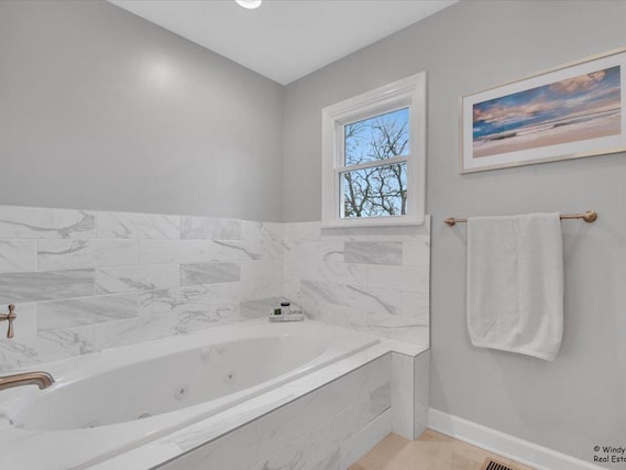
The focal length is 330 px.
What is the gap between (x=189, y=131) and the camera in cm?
234

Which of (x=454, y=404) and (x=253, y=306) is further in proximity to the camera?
(x=253, y=306)

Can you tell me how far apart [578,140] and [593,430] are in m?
1.37

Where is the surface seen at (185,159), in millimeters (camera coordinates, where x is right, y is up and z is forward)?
(-895, 534, 2315)

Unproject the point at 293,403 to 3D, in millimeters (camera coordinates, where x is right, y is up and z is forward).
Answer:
(-83, -714, 1390)

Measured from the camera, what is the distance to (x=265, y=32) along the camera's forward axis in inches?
88.8

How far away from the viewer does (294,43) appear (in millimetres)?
2378

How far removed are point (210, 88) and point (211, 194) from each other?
79 centimetres

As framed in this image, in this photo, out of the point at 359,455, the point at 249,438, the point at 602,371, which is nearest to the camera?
the point at 249,438

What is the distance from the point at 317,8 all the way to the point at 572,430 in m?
2.69

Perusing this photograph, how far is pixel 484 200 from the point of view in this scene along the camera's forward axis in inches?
72.4

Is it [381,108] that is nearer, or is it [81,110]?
[81,110]

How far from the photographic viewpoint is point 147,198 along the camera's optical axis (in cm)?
213

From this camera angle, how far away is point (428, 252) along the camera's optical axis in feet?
6.72

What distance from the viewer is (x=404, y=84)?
7.15ft

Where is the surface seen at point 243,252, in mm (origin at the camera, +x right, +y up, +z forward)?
(-556, -141, 2644)

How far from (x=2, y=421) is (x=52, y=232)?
3.01 feet

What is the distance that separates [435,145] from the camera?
2.04 metres

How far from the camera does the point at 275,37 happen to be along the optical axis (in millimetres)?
2312

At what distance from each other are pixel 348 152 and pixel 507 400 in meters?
1.97

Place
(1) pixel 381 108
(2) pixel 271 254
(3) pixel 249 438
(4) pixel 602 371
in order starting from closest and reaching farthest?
(3) pixel 249 438 < (4) pixel 602 371 < (1) pixel 381 108 < (2) pixel 271 254

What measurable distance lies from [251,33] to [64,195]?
1.57m

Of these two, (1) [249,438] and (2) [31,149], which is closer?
(1) [249,438]
